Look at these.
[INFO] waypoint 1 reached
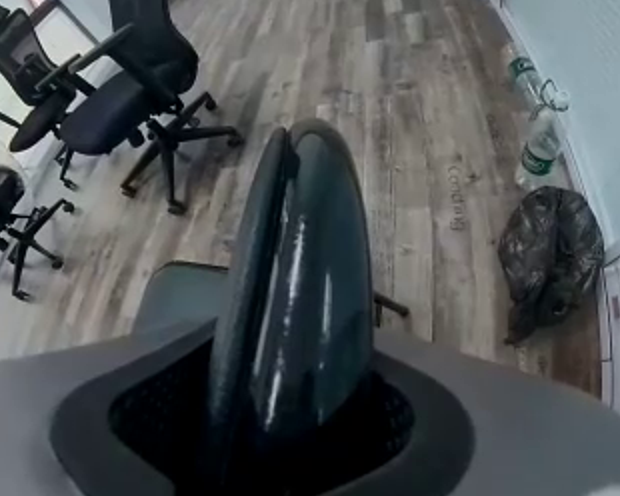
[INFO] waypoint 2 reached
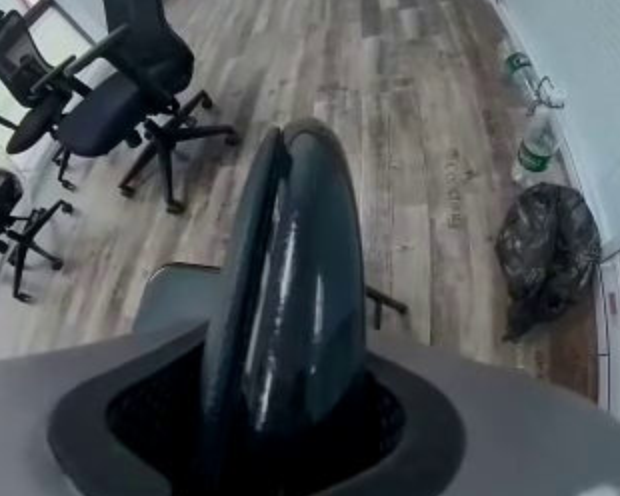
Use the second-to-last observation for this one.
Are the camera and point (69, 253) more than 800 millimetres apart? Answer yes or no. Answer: yes
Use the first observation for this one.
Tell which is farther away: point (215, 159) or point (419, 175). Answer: point (215, 159)
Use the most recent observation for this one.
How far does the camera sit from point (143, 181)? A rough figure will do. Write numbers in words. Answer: one thousand one hundred ninety-three millimetres
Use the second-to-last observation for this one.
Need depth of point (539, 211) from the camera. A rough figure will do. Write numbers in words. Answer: seven hundred thirty millimetres
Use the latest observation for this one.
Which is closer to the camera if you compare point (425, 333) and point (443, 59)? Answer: point (425, 333)
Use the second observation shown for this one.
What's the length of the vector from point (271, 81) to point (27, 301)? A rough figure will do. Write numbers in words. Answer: one thousand six hundred forty-three millimetres
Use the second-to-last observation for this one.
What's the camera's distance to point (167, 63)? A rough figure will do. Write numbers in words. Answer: eight hundred twenty-three millimetres
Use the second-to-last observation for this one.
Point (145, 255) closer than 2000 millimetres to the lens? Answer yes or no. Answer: yes
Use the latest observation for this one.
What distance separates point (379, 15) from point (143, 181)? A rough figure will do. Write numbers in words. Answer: one thousand three hundred sixty-seven millimetres
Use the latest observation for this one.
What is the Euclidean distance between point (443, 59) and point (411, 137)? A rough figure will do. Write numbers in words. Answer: four hundred seven millimetres
